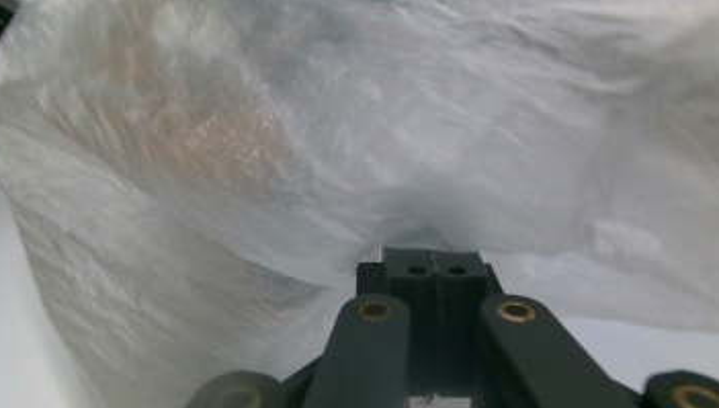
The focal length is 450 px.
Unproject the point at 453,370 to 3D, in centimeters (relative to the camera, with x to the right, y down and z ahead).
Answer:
(1.8, 3.1, 8.1)

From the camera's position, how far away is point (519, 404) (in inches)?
2.19

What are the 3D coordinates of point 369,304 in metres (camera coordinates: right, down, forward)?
(0.002, 0.017, 0.073)

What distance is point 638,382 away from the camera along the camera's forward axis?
22.5 centimetres

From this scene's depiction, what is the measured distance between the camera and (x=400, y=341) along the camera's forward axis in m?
0.064

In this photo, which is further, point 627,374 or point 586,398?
point 627,374

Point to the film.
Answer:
(406, 119)

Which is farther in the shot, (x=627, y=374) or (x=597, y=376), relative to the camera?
(x=627, y=374)

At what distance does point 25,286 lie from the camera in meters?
0.285

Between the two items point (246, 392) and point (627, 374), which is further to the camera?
point (627, 374)

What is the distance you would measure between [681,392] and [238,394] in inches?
2.19

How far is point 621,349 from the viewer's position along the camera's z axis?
239mm

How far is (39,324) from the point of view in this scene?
264 millimetres

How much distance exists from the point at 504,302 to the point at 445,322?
12mm

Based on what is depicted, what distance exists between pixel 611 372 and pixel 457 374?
198 millimetres

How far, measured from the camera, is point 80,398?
231 millimetres

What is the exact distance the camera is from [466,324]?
0.266 ft
